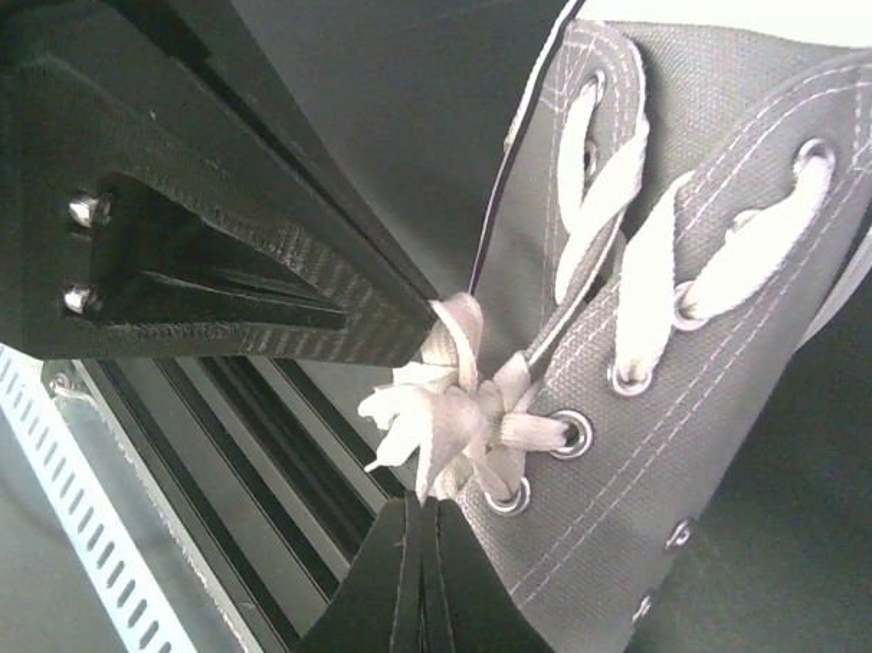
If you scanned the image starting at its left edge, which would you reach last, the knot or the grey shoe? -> The grey shoe
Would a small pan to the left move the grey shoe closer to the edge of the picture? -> Yes
